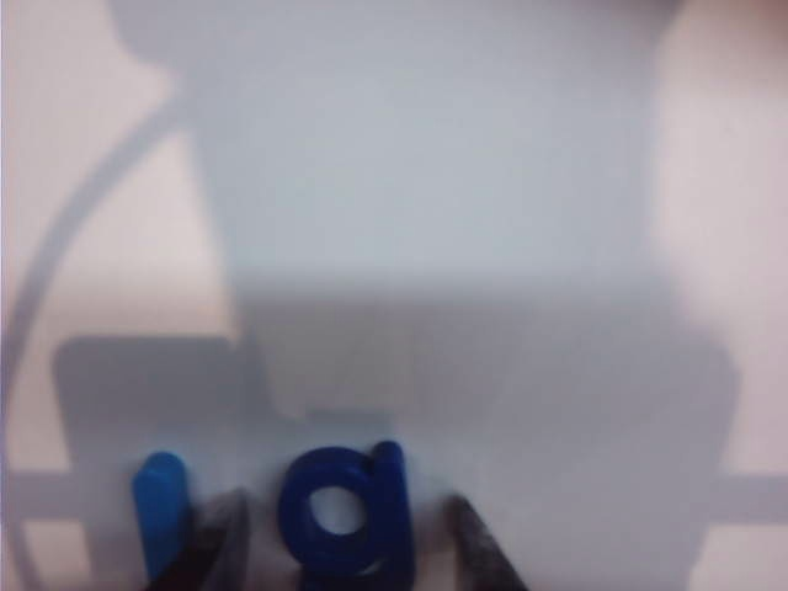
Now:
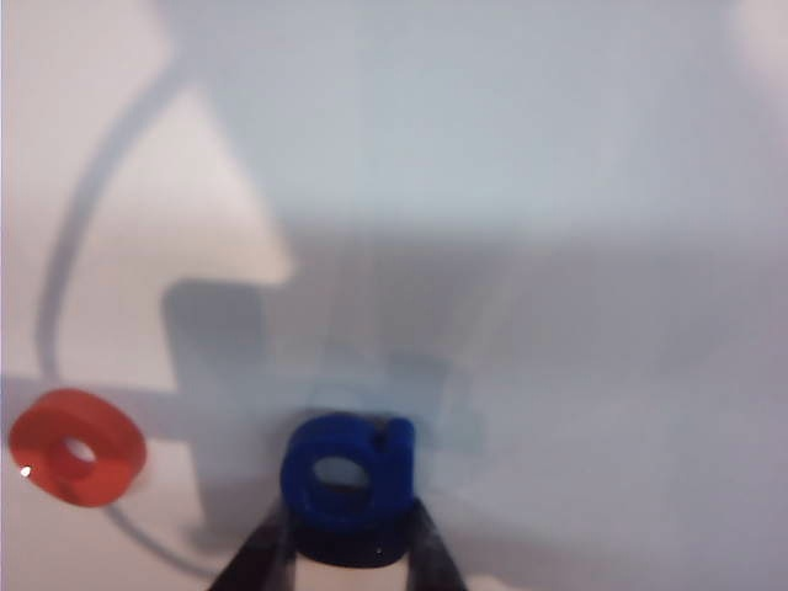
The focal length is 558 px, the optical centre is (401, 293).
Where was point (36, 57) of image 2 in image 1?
out of view
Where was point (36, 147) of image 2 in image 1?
out of view
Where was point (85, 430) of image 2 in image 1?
out of view
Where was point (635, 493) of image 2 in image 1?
out of view
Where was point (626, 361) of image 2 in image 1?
out of view
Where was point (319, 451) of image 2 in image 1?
on the gripper
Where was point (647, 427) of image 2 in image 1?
out of view
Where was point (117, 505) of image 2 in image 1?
out of view
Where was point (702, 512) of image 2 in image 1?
out of view
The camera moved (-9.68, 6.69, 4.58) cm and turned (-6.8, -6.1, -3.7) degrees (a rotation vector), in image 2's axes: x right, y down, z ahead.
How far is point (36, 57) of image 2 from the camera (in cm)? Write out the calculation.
In image 1: out of view, so can't triangulate
Estimated depth ≈ 8.0 cm
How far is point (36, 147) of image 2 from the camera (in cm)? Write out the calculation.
In image 1: out of view, so can't triangulate
Estimated depth ≈ 8.6 cm
